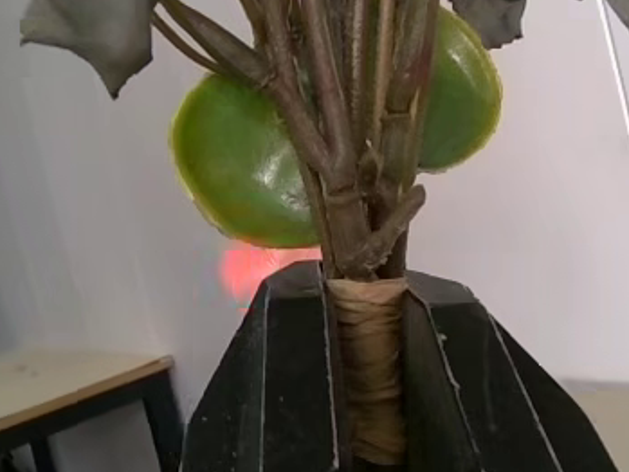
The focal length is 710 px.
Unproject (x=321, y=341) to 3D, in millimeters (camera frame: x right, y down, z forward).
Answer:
(1, 11, 72)

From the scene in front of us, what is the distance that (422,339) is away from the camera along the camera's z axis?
0.077 meters

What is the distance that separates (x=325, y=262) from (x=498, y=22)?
0.208 feet

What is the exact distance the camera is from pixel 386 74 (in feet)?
0.275

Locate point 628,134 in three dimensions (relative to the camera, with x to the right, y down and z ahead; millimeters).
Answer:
(270, -88, 614)

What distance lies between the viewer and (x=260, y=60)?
90 millimetres

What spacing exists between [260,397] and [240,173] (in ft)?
0.147

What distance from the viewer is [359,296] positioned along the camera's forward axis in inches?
3.33

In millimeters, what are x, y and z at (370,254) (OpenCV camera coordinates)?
(7, 2, 87)

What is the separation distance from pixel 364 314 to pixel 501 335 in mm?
17

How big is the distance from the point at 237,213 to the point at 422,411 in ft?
0.145

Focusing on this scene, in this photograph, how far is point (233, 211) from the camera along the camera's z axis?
0.106 m

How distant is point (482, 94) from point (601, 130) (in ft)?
1.885

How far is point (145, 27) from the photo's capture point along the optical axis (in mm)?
97

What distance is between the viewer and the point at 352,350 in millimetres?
84

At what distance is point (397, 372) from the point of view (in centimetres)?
8.5

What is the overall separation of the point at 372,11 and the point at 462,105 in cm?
2.5

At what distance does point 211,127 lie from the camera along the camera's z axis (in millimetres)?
103
